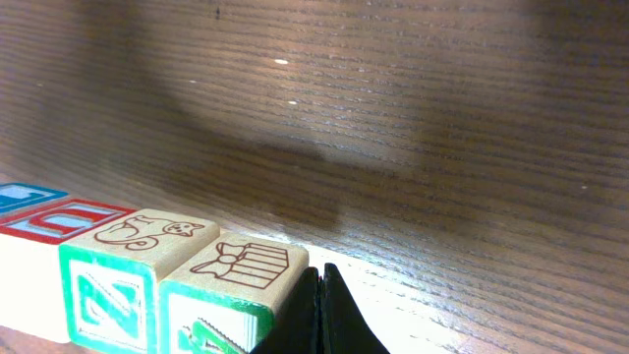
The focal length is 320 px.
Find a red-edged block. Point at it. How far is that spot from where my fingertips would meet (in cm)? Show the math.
Where the fingertips would meet: pixel (310, 292), depth ≈ 9.5 cm
Red-edged block: pixel (35, 230), depth ≈ 9.4 cm
Ahead = object depth - fingertip depth = 9.4 - 9.5 = -0.1 cm
Right of the fingertips ≈ -8.2 cm
Down from the fingertips ≈ -1.9 cm
Distance = √(ahead² + right² + down²) = √((-0.1)² + (-8.2)² + (-1.9)²) = 8.4 cm
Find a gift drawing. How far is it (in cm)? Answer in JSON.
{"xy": [250, 265], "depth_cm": 9.1}
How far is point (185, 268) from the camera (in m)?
0.09
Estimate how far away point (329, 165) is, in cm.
12.9
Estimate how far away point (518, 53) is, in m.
0.11
